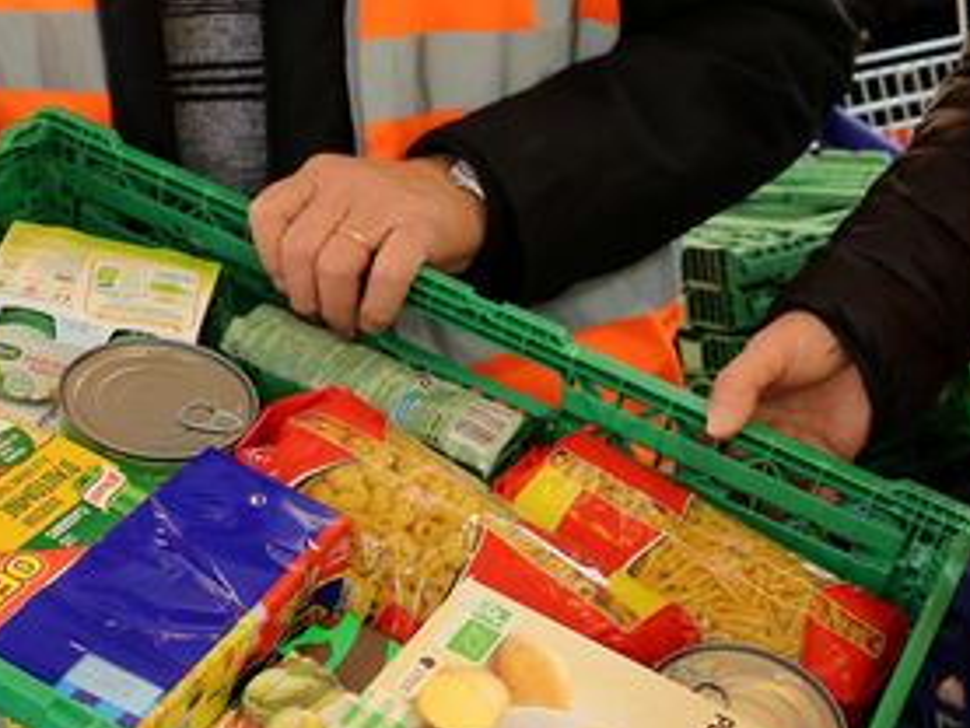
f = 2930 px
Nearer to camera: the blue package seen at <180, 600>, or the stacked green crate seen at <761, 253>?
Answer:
blue package
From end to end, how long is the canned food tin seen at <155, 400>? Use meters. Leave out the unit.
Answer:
0.10
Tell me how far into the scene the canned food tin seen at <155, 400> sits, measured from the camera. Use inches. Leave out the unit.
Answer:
57
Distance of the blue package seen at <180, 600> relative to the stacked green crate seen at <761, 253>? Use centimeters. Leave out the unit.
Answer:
82
